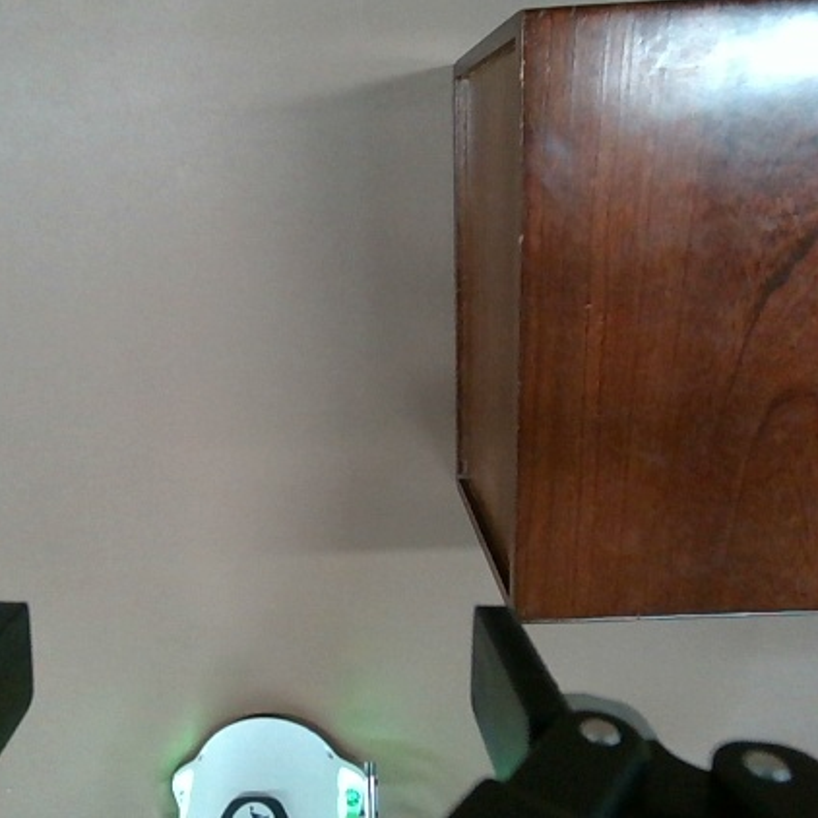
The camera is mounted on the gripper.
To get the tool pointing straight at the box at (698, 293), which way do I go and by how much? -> right: 22.4 centimetres; up: 7.7 centimetres
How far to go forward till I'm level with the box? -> 24.3 centimetres
